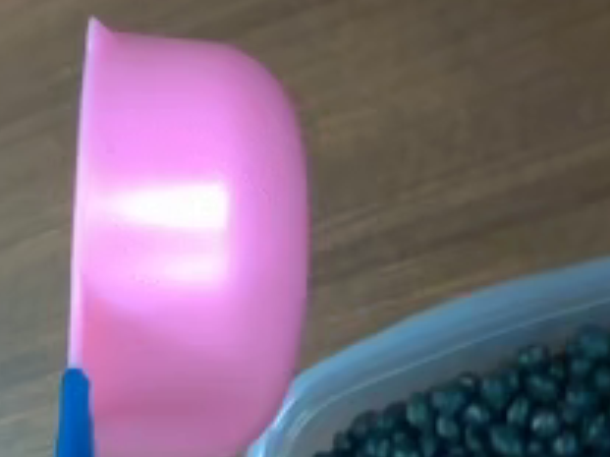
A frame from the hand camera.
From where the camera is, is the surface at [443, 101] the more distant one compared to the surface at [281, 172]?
yes
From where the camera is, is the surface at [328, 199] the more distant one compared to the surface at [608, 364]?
yes
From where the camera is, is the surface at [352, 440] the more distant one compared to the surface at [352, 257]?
no
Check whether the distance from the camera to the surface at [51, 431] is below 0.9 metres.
yes
